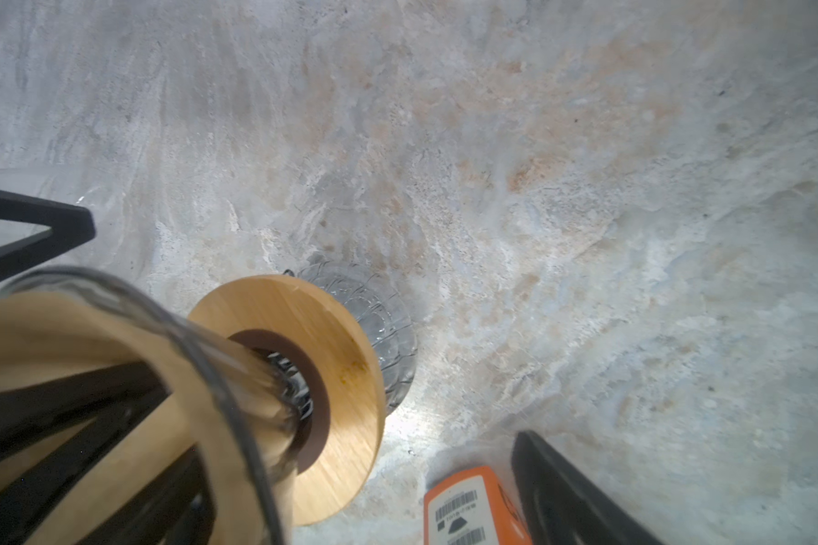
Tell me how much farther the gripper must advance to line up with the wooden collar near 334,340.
approximately 0.032 metres

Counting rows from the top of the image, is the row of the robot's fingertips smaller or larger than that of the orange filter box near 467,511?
smaller

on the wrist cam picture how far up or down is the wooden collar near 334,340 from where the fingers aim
up by 0.014 metres

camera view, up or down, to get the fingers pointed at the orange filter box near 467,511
down

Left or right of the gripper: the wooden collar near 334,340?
left

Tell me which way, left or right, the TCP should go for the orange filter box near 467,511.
right

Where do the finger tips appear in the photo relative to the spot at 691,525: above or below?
above

